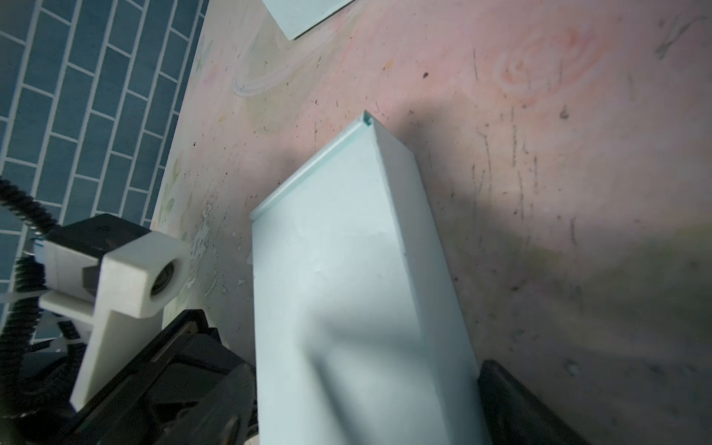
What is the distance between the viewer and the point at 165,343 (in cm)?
16.8

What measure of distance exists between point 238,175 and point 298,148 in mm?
114

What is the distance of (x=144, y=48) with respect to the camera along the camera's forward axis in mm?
535

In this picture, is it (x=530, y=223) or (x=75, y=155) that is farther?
(x=75, y=155)

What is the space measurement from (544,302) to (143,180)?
0.777m

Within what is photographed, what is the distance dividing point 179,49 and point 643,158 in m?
0.801

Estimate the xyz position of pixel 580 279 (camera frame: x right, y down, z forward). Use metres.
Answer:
(0.076, 0.015, 0.088)

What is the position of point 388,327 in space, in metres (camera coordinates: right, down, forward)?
(0.009, 0.031, 0.088)

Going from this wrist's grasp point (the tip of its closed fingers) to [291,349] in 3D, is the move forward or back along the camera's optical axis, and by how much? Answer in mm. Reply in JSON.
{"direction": "forward", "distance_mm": 23}

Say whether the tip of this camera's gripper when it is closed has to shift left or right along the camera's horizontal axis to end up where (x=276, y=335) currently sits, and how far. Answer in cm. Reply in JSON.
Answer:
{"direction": "left", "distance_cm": 4.2}

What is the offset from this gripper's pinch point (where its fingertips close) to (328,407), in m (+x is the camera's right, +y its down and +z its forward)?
(-0.013, 0.014, 0.005)

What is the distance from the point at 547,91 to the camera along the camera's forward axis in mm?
104

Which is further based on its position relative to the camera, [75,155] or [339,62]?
[75,155]

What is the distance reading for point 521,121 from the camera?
0.108 metres

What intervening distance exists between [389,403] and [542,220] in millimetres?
85

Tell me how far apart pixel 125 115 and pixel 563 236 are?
774mm

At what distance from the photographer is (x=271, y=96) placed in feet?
0.885

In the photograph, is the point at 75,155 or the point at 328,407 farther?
the point at 75,155

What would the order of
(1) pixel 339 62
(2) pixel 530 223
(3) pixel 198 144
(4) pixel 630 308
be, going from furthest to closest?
(3) pixel 198 144, (1) pixel 339 62, (2) pixel 530 223, (4) pixel 630 308

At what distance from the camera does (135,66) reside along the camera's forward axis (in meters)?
0.533

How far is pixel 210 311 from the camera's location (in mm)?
281

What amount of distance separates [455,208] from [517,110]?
4.7 centimetres

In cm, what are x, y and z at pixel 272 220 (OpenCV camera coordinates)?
(-5.2, -0.6, 14.5)

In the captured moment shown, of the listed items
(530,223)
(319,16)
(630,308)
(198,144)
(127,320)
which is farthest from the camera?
(198,144)

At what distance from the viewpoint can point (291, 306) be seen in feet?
0.400

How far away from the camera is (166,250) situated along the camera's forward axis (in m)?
0.124

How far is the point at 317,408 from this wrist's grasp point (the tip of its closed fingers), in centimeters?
2.5
